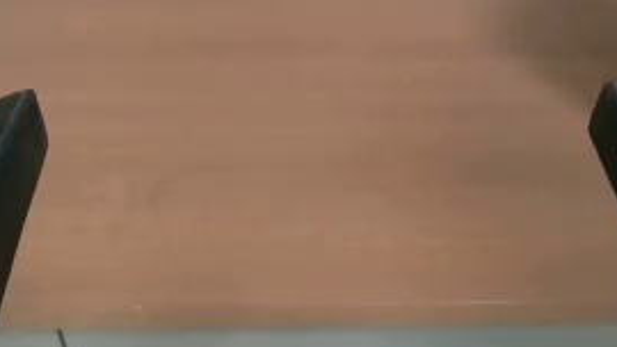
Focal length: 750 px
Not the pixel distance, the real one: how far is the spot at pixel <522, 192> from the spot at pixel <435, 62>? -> Around 14.9 centimeters.
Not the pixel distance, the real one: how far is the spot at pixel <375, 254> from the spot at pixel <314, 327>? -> Around 5.5 centimeters.
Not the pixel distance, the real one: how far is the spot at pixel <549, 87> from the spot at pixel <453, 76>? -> Around 6.9 centimeters.
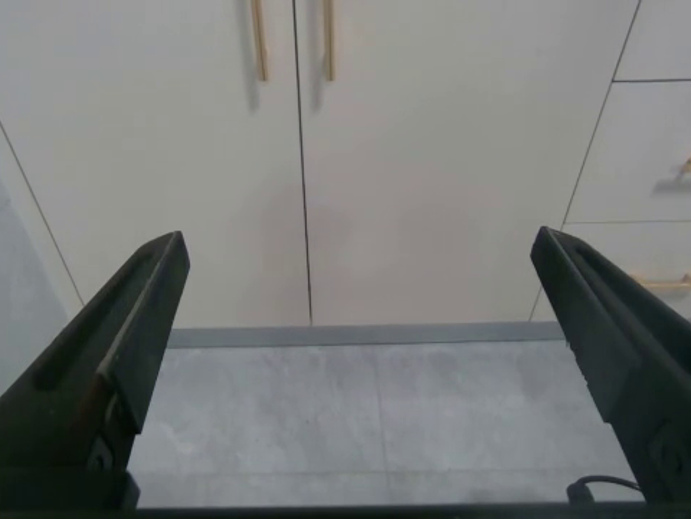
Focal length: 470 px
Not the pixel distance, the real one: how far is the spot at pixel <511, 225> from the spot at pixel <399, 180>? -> Around 20.4 centimeters.
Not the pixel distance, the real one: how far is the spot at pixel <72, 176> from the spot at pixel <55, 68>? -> Around 15.0 centimeters.
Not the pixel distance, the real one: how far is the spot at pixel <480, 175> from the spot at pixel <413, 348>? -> Around 42.1 centimeters.
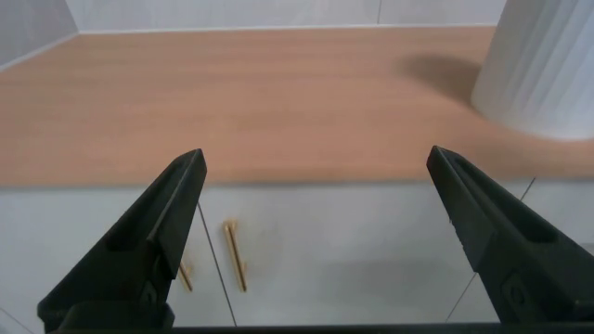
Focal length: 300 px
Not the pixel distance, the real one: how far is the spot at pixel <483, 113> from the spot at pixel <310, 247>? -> Around 29.2 centimeters.
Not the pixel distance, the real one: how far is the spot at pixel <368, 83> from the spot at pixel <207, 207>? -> Around 31.1 centimeters.
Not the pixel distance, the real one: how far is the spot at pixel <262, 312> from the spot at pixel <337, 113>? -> Around 38.1 centimeters.
